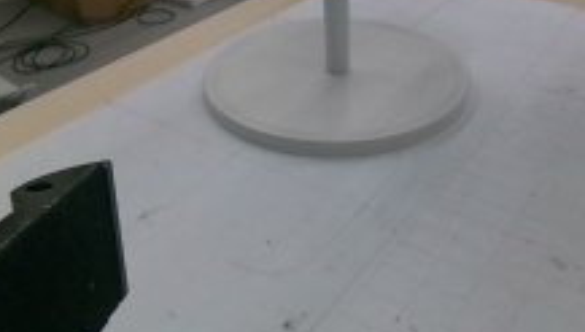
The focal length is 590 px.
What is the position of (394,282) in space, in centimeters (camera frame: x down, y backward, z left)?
(6.0, -30.0, -5.3)

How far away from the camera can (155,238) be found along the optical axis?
13.25 inches

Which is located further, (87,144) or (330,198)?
(87,144)

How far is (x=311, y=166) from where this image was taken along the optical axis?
386mm

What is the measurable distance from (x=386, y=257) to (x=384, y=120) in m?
0.122

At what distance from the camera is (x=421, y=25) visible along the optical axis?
1.862ft

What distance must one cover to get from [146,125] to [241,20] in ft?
0.695

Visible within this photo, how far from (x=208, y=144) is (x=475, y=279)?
204mm

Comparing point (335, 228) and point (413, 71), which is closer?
point (335, 228)

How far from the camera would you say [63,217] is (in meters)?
0.080

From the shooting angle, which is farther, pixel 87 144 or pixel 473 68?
pixel 473 68

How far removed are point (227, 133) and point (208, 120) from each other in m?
0.026

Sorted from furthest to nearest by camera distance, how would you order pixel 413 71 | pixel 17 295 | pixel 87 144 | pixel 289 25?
pixel 289 25 > pixel 413 71 > pixel 87 144 > pixel 17 295

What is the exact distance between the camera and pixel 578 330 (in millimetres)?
268

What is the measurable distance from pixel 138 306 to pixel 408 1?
45.7 centimetres

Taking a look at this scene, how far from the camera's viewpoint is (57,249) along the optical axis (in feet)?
0.257

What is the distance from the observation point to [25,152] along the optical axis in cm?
41.5

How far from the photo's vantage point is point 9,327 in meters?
0.069

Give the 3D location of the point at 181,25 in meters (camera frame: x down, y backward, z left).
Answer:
(-0.524, -2.218, 0.407)

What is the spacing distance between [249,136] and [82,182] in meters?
0.324

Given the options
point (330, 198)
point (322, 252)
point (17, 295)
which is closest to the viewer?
point (17, 295)

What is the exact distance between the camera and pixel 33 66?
199.8 cm

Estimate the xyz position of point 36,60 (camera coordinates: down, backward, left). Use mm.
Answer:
(-352, -2022, 849)
